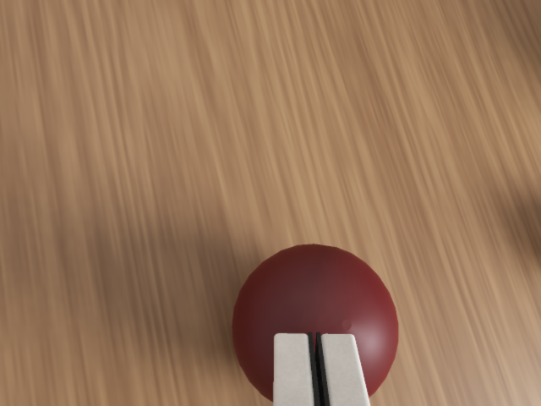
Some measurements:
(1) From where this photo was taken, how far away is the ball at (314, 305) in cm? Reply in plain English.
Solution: Close to 12.7 cm.
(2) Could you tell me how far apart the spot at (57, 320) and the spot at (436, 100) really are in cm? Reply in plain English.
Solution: ~20.3 cm
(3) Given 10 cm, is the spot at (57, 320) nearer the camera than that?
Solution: no
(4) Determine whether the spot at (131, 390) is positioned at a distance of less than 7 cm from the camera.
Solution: no
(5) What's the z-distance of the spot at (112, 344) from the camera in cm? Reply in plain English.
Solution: The spot at (112, 344) sits about 16.1 cm away.
